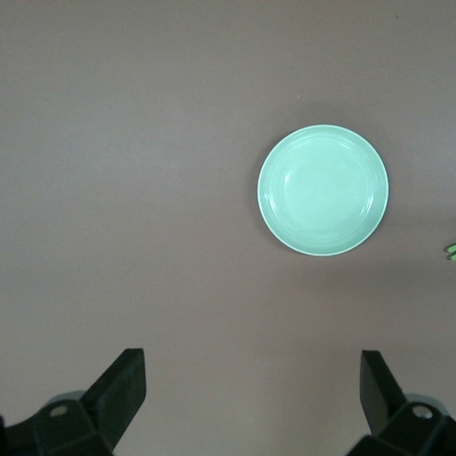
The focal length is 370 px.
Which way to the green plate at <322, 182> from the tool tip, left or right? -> Right
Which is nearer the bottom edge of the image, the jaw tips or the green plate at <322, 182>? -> The jaw tips
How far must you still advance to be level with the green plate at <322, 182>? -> 43.0 centimeters
